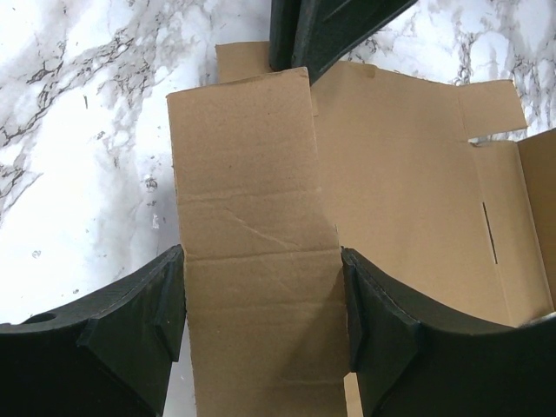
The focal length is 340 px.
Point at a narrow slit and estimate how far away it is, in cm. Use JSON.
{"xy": [483, 201], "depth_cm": 28.1}
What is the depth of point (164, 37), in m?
0.24
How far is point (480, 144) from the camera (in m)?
0.29
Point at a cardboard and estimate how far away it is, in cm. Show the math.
Position in the image: (265, 282)
Endpoints: (187, 254), (337, 240)
Size in the image = √((337 - 187)² + (254 - 240)²) = 151 px
Actual size ≈ 5.8 cm
Distance = focal length × actual size / size in the image = 340 × 5.8 / 151 = 13.1 cm
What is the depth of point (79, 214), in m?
0.20
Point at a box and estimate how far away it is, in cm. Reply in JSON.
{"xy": [450, 215], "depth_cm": 26.5}
